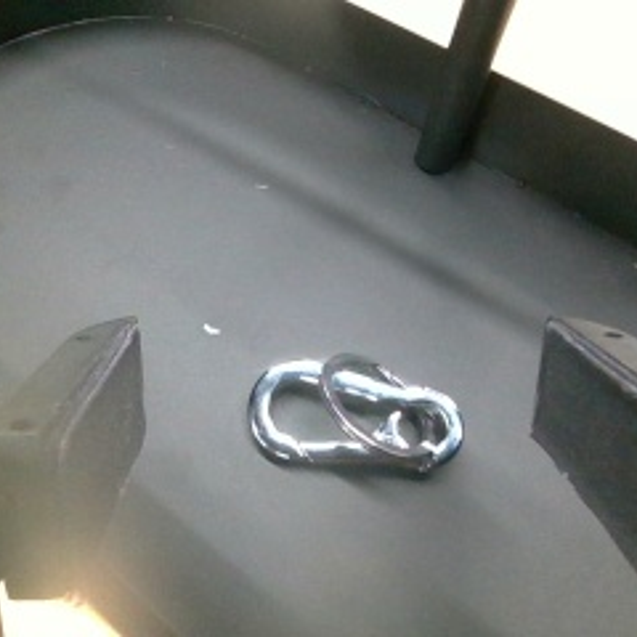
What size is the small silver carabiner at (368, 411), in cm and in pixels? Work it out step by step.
Real span ≈ 5.0 cm
Edges: (250, 404), (459, 417)
Apparent span = √((459 - 250)² + (417 - 404)²) = 209 px
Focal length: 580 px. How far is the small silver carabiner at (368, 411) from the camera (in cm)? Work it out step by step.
Depth = focal length × real span / apparent span = 580 × 5.0 / 209 = 13.9 cm
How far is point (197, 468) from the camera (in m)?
0.134
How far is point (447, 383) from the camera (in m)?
0.144
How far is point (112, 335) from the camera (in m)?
0.091
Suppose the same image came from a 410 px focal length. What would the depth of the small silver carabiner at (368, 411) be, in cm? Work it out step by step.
Depth = focal length × real span / apparent span = 410 × 5.0 / 209 = 9.8 cm
